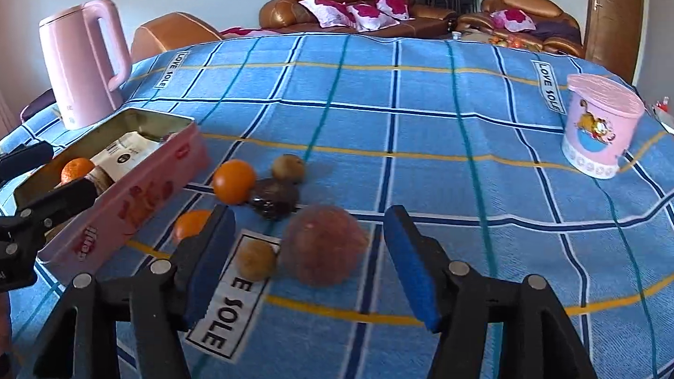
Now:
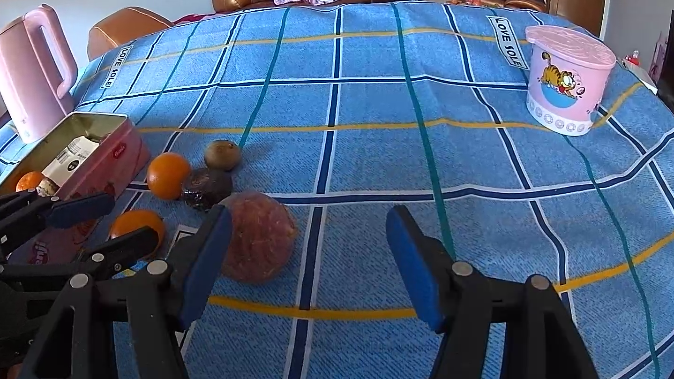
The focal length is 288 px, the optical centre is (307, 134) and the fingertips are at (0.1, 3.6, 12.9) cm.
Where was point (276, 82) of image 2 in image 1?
[337, 105]
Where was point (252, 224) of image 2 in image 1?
[333, 232]
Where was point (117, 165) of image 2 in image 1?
[179, 165]
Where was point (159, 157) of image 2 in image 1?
[227, 163]
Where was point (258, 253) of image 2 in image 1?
[335, 260]
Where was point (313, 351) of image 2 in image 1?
[370, 352]
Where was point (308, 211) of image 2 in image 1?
[369, 227]
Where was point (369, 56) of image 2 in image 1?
[424, 90]
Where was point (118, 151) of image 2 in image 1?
[182, 152]
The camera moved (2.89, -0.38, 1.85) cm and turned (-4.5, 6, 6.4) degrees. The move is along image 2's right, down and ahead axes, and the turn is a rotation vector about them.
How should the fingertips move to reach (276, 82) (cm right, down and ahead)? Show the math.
Same point in image 1: (337, 105)
Lens distortion: small
Without the rotation = (337, 105) rotated by (4.5, -6, -6.4) degrees = (302, 81)
Disparity in x = 302 − 276 = 26 px
Pixels from centre = 302 − 307 = -5 px
Depth = (focal length × move right − pixels from centre × move ahead) / disparity = (288 × 2.89 − (-5) × 1.85) / 26 = (832.32 − (-9.25)) / 26 = 841.57 / 26 = 32.4 cm
Right of the camera = (x − centre x) × depth / focal length = (276 − 307) × 32.4 / 288 = -3.5 cm
Down from the camera = (y − centre y) × depth / focal length = (82 − 134) × 32.4 / 288 = -5.8 cm
Offset = (right, down, depth) − fingertips = (-3.5, -5.8, 32.4) − (0.1, 3.6, 12.9) = (-3.6, -9.4, 19.5) cm
Is that point where the fingertips would close? no
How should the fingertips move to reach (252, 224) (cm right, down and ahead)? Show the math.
Same point in image 1: (333, 232)
Lens distortion: small
Without the rotation = (333, 232) rotated by (4.5, -6, -6.4) degrees = (312, 205)
Disparity in x = 312 − 252 = 60 px
Pixels from centre = 312 − 307 = 5 px
Depth = (focal length × move right − pixels from centre × move ahead) / disparity = (288 × 2.89 − 5 × 1.85) / 60 = (832.32 − 9.25) / 60 = 823.07 / 60 = 13.7 cm
Right of the camera ≈ -2.7 cm
Down from the camera ≈ 4.5 cm
Offset = (right, down, depth) − fingertips = (-2.7, 4.5, 13.7) − (0.1, 3.6, 12.9) = (-2.8, 0.9, 0.8) cm
Is that point where the fingertips would close? maybe
